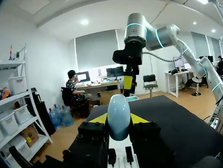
[request] So is pixel (90, 71) further from the camera than 2 m, would you say?
[reply] yes
[request] what is distance between pixel (102, 21) and pixel (170, 83)
[reply] Just about 2.91 m.
[request] Tell me the distance from the viewpoint to the case at (118, 116).
[reply] It's roughly 0.09 m from the lens.
